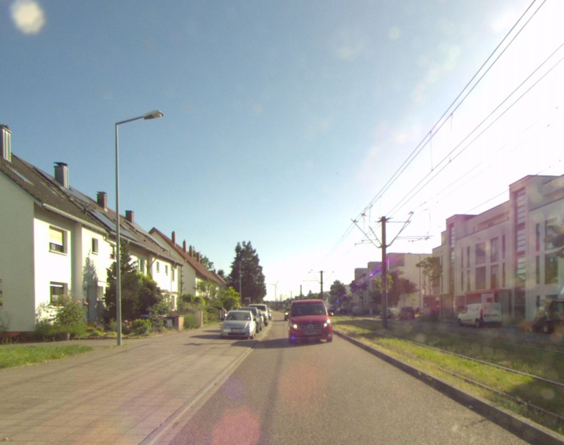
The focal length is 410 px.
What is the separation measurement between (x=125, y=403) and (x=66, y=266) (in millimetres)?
18064

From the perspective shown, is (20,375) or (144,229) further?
(144,229)

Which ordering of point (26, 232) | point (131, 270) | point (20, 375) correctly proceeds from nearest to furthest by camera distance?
point (20, 375)
point (26, 232)
point (131, 270)

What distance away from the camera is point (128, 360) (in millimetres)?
12098

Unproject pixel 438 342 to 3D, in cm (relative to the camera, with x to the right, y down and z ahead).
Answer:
(584, 438, 1422)

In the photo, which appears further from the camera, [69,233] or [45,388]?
[69,233]

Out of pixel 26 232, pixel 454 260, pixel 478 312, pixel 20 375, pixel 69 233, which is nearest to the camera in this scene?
pixel 20 375

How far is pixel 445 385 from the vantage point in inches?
283

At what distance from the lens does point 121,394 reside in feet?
25.1

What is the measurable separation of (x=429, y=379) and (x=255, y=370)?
5.05 metres

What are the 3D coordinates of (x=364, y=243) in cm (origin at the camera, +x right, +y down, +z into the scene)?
(548, 139, 2660)

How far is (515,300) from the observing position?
120ft

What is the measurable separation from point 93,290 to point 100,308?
4.03 feet

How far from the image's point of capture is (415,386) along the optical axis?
722 centimetres

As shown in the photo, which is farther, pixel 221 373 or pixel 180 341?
pixel 180 341

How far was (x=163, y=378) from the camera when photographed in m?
9.36

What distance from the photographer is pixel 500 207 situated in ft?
143

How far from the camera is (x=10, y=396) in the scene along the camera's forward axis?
7447mm

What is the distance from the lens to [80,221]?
79.0ft

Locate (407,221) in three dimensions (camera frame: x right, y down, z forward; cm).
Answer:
(795, -3, 2554)

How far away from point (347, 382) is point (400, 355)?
3812 millimetres

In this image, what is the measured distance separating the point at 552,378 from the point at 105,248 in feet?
83.4

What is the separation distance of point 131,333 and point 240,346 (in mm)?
7521
